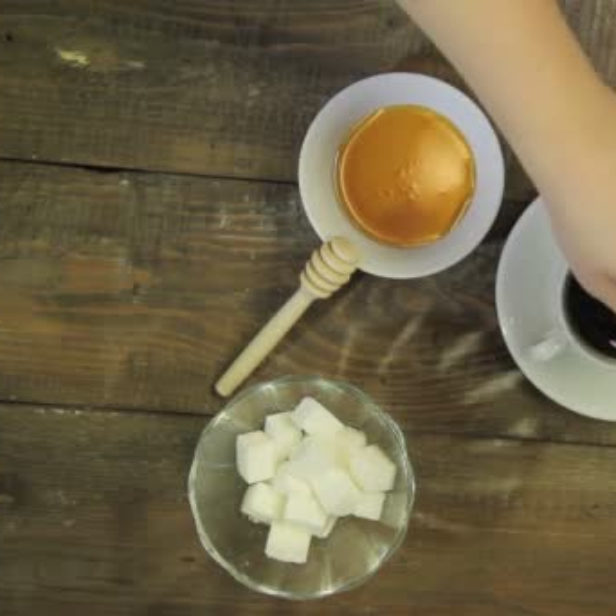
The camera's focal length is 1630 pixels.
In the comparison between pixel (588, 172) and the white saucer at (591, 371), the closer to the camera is pixel (588, 172).
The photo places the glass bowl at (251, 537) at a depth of 36.0 inches.
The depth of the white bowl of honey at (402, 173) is 36.3 inches.
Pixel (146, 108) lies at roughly 37.1 inches from the camera.
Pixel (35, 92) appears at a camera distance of 37.1 inches.
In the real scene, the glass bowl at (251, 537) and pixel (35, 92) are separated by 11.3 inches, point to point.
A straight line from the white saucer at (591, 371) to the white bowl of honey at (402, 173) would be 6.1 inches long.
